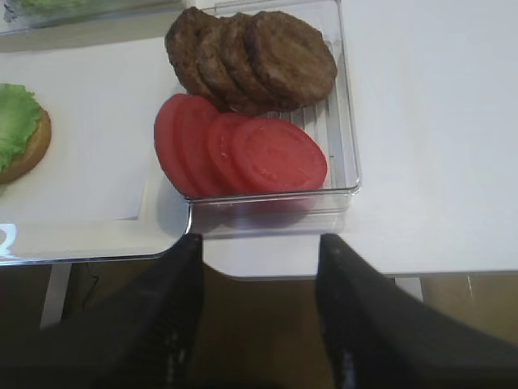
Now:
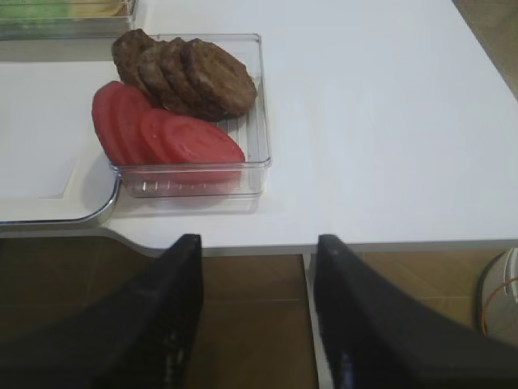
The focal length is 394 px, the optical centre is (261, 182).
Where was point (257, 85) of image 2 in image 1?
[337, 56]
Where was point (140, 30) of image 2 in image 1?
[193, 9]
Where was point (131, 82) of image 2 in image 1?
[191, 86]
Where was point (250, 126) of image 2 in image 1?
[330, 115]
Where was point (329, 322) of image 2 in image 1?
on the gripper
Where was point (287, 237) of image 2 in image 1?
[381, 263]
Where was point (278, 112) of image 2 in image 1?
[363, 90]
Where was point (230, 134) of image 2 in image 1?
[307, 128]
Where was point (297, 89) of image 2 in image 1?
[387, 53]
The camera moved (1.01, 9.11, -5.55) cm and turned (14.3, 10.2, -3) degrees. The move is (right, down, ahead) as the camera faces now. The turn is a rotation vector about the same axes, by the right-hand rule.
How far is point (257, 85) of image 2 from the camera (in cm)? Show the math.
In image 1: (337, 56)
Lens distortion: small
Without the rotation = (337, 56) rotated by (-14.3, -10.2, 3) degrees = (267, 162)
Parallax in y = 162 - 85 = 77 px
Pixels from centre = 162 - 182 = -20 px
Depth = (focal length * move down - pixels from centre * move ahead) / parallax = (394 * 9.11 - (-20) * (-5.55)) / 77 = (3589.34 - 111) / 77 = 3478.34 / 77 = 45.2 cm
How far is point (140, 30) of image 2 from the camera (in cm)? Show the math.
In image 1: (193, 9)
Lens distortion: small
Without the rotation = (193, 9) rotated by (-14.3, -10.2, 3) degrees = (132, 107)
Parallax in y = 107 - 30 = 77 px
Pixels from centre = 107 - 182 = -75 px
Depth = (focal length * move down - pixels from centre * move ahead) / parallax = (394 * 9.11 - (-75) * (-5.55)) / 77 = (3589.34 - 416.25) / 77 = 3173.09 / 77 = 41.2 cm
